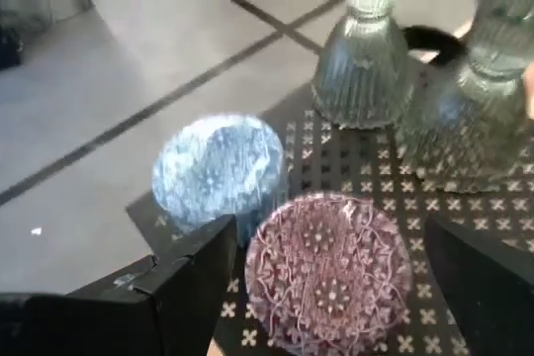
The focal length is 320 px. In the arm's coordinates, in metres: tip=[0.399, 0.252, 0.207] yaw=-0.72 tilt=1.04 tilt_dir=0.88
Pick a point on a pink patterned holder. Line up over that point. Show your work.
Pink patterned holder: pixel (329, 274)
Spot straight below the gripper: (333, 246)
Error right in the image ≈ -0.002 m
Error up in the image ≈ -0.010 m
Image right, in the arm's axes = (cos(yaw), sin(yaw)) = (cos(-0.72), sin(-0.72)) = (0.752, -0.659)
Image up, in the arm's axes = (-sin(yaw), cos(yaw)) = (0.659, 0.752)
Move = error right × image right + error up × image up = -0.002 × (0.752, -0.659) + (-0.010) × (0.659, 0.752) = (-0.008, -0.006) m
Target = tip + move = (0.399, 0.252) + (-0.008, -0.006) = (0.391, 0.246) m
Length of the move = √((-0.008)² + (-0.006)²) = 0.010 m
Lined up to begin with (within 0.02 m)? 0.010 < 0.02, so yes
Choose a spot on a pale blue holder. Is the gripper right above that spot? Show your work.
Pale blue holder: pixel (220, 175)
Spot straight below the gripper: (333, 246)
Error right in the image ≈ -0.046 m
Error up in the image ≈ 0.033 m
Image right, in the arm's axes = (cos(yaw), sin(yaw)) = (cos(-0.72), sin(-0.72)) = (0.752, -0.659)
Image up, in the arm's axes = (-sin(yaw), cos(yaw)) = (0.659, 0.752)
Move = error right × image right + error up × image up = -0.046 × (0.752, -0.659) + 0.033 × (0.659, 0.752) = (-0.013, 0.055) m
Target = tip + move = (0.399, 0.252) + (-0.013, 0.055) = (0.386, 0.307) m
Length of the move = √((-0.013)² + 0.055²) = 0.057 m
Lined up (within 0.02 m)? 0.057 ≥ 0.02, so no
